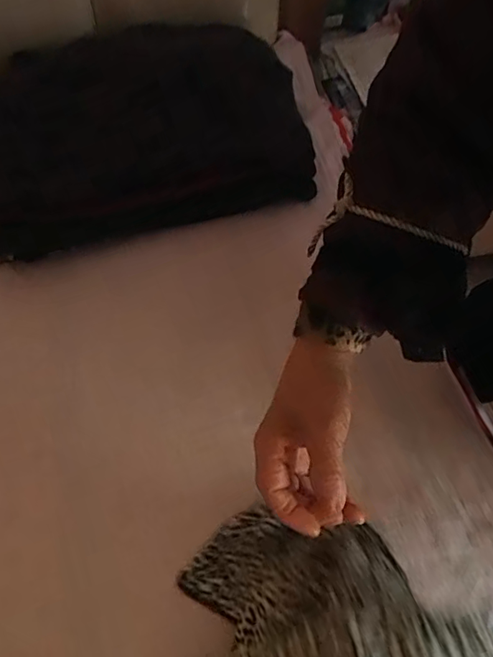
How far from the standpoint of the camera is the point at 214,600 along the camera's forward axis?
1.441 feet

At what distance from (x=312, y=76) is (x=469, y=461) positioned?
2.106ft

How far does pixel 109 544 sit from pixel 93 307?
0.28m

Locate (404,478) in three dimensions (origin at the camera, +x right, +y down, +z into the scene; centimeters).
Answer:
(15.7, 15.2, 51.2)

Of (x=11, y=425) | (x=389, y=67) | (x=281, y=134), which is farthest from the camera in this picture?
(x=281, y=134)

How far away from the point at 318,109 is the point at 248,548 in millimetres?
672

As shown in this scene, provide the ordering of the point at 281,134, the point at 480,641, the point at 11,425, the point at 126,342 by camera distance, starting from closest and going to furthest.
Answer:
the point at 480,641
the point at 11,425
the point at 126,342
the point at 281,134

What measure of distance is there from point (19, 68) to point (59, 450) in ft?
1.74

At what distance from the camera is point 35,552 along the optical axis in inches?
17.85

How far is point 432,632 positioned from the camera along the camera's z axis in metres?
0.29

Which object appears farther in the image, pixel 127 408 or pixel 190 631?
pixel 127 408

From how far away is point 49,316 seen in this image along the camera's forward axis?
59.3 centimetres

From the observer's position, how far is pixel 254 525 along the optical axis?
46.7 cm

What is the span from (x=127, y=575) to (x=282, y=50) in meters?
0.81

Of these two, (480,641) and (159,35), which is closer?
(480,641)

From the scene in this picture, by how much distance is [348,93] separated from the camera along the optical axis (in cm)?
92.7

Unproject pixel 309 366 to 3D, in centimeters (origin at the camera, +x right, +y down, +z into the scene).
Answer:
(4.0, 2.6, 33.4)

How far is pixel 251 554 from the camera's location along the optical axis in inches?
17.56

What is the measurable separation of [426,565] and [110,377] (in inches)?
14.91

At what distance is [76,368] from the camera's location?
55.7 centimetres

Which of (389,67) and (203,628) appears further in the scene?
(203,628)

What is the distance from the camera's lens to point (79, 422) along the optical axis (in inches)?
20.52

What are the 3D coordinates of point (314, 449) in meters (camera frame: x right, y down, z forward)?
(0.042, 0.077, 0.313)
